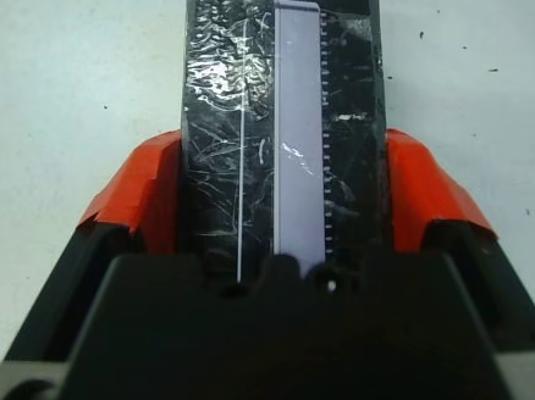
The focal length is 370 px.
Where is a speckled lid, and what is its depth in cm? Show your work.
Location: (283, 105)
Endpoints: (182, 121), (383, 116)
Size in the image = √((383 − 182)² + (121 − 116)²) = 201 px
Actual size ≈ 6.1 cm
Distance from the camera = focal length × actual size / size in the image = 370 × 6.1 / 201 = 11.2 cm
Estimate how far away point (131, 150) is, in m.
0.155
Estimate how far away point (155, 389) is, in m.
0.044
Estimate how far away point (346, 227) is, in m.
0.104
